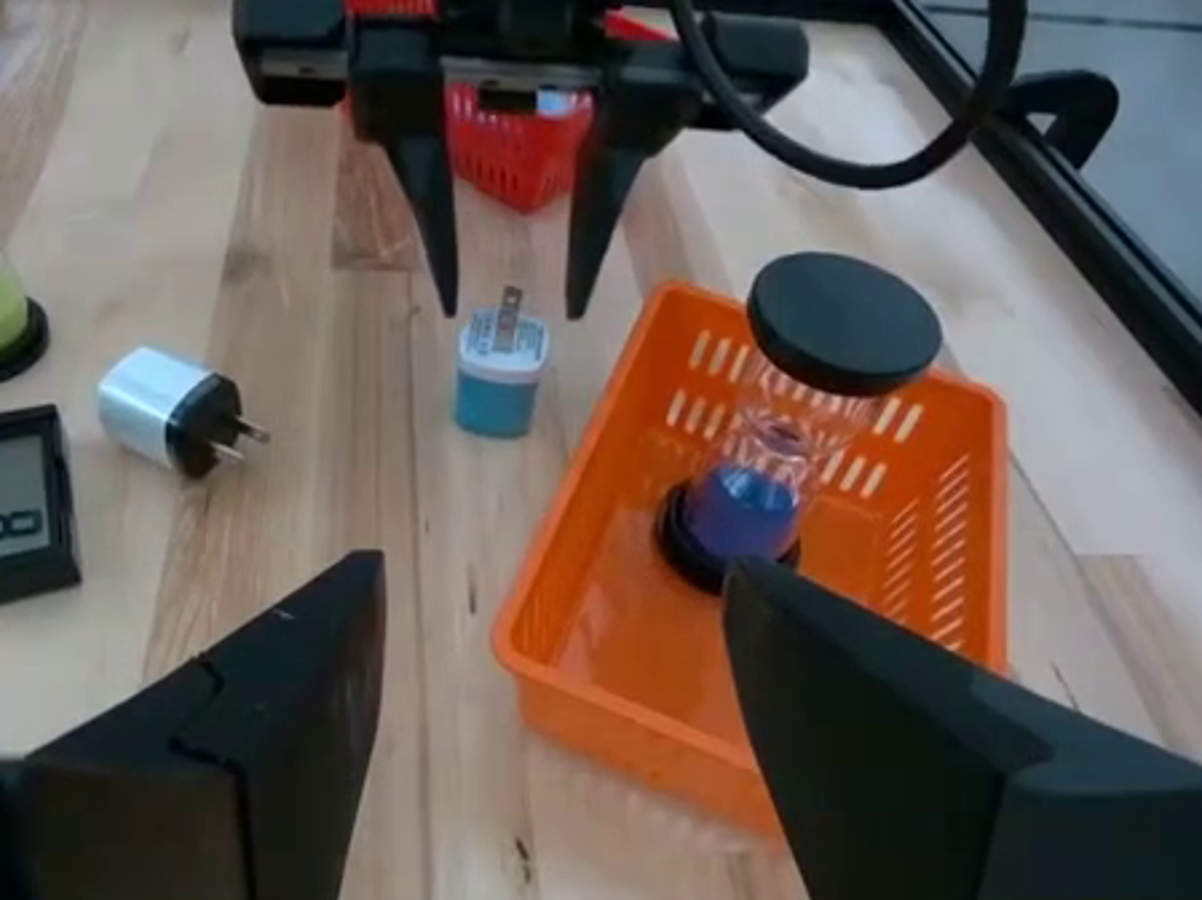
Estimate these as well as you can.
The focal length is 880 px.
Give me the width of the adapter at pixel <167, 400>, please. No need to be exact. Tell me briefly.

The adapter at pixel <167, 400>: about 5 cm.

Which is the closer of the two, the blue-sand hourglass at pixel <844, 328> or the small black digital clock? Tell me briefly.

The blue-sand hourglass.

